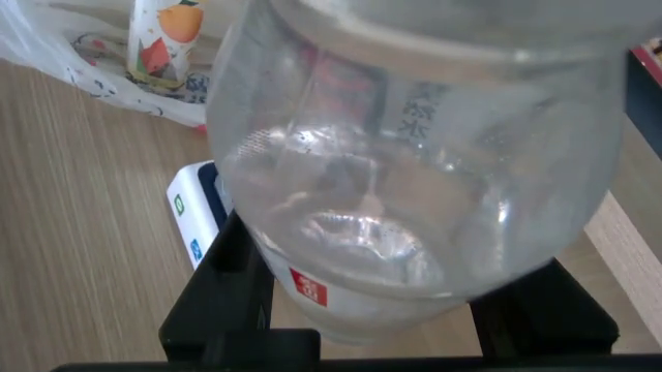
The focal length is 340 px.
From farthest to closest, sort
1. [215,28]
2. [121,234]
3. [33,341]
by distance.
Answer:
[215,28], [121,234], [33,341]

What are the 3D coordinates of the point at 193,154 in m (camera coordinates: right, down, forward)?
(-0.150, -0.033, 0.369)

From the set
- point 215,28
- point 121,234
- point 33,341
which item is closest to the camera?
point 33,341

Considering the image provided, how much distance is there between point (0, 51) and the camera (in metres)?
0.29

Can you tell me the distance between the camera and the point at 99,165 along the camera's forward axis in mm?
312

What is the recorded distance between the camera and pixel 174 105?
0.33 m

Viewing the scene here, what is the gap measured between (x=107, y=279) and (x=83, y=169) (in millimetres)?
103

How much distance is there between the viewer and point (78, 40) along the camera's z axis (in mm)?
342

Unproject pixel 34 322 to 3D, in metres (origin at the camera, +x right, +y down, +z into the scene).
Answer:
(-0.214, 0.100, 0.241)

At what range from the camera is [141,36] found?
1.063ft

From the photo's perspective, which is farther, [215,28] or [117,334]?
[215,28]

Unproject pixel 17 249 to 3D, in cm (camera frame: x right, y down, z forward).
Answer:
(-23.9, 4.9, 25.4)

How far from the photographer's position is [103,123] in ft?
1.09

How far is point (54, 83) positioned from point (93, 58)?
0.152 feet

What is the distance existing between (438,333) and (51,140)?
472 millimetres

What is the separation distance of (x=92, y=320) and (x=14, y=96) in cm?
21.4

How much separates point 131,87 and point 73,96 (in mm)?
79

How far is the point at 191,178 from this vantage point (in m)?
0.29

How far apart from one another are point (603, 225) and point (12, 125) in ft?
1.54

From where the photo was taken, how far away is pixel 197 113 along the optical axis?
1.103 feet

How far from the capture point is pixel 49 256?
262 mm

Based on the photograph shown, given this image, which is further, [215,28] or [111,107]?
[215,28]
